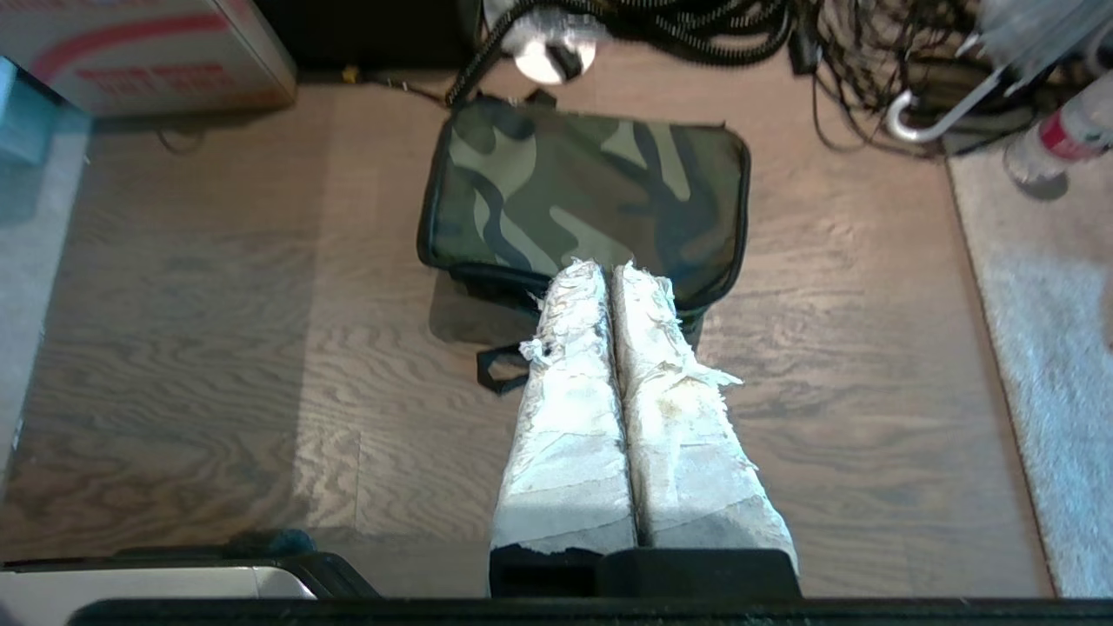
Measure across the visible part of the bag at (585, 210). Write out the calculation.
True size ~ 30.9 cm
Edge pixels: (430, 180), (744, 241)
Size in pixels = sqrt((744 - 430)**2 + (241 - 180)**2) = 320 px
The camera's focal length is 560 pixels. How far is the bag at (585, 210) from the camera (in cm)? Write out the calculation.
Distance from the camera = focal length * true size / size in pixels = 560 * 30.9 / 320 = 54.1 cm
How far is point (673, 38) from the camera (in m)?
0.773
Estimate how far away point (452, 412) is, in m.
0.670
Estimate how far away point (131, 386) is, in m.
0.698
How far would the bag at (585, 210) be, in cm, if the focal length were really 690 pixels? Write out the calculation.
Distance from the camera = focal length * true size / size in pixels = 690 * 30.9 / 320 = 66.6 cm
